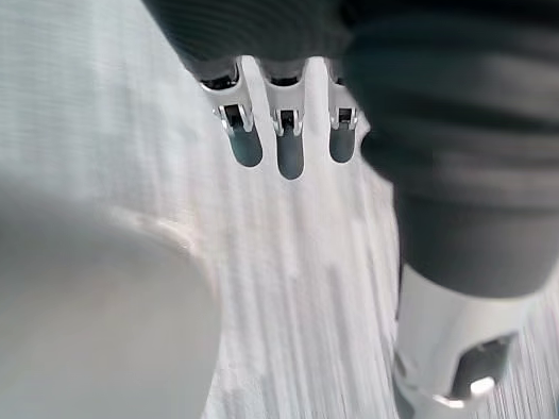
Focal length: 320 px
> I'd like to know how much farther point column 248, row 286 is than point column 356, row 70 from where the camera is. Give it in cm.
Approx. 53.0 centimeters
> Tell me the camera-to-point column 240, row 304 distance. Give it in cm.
Approx. 57.4 centimeters
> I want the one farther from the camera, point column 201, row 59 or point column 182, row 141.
Point column 182, row 141
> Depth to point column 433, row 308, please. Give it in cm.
Approx. 6.4 centimeters
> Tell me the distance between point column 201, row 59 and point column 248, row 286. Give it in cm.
Approx. 54.0 centimeters
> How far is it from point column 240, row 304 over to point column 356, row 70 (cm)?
Approx. 56.1 centimeters
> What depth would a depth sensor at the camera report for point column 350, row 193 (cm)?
Approx. 71.4 centimeters
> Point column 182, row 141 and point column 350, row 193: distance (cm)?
Approx. 36.6 centimeters
